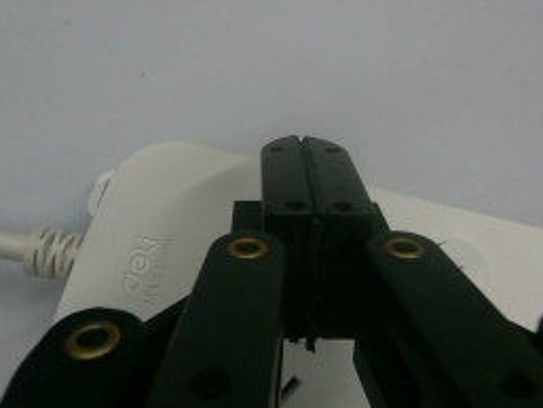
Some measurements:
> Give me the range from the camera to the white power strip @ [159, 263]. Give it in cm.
around 10.9 cm
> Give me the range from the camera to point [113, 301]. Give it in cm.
around 10.4 cm
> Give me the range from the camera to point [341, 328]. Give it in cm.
around 8.6 cm
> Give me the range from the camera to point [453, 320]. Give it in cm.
around 6.1 cm
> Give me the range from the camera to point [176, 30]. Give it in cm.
around 17.7 cm
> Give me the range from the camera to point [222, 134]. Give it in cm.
around 16.0 cm
